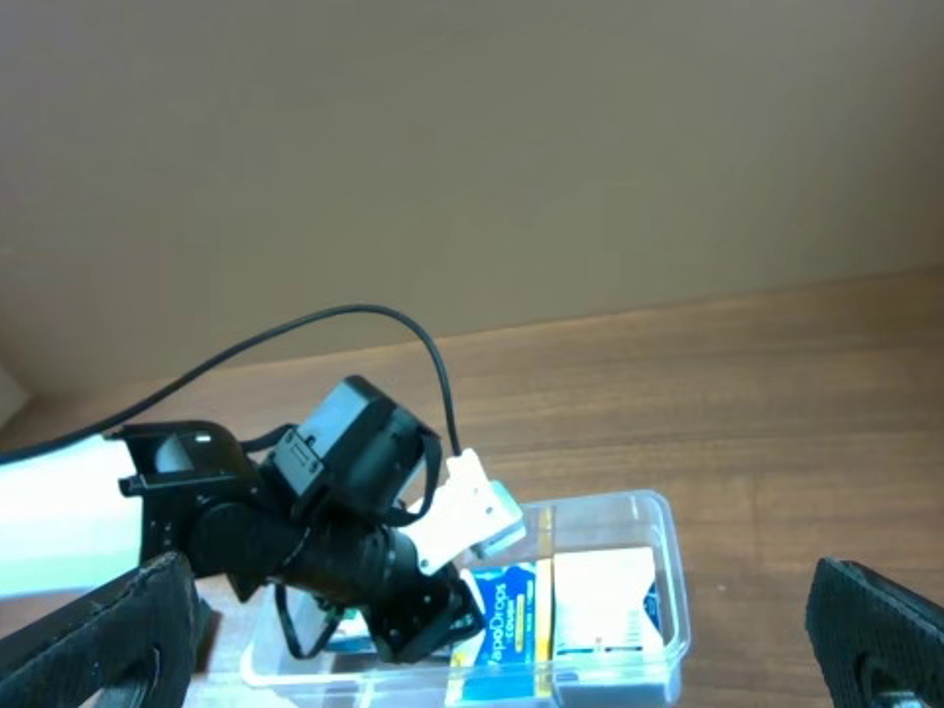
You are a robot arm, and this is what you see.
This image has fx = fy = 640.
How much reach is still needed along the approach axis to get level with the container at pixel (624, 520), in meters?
0.335 meters
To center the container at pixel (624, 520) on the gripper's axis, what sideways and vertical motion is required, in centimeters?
right 8.1 centimeters, down 26.2 centimeters
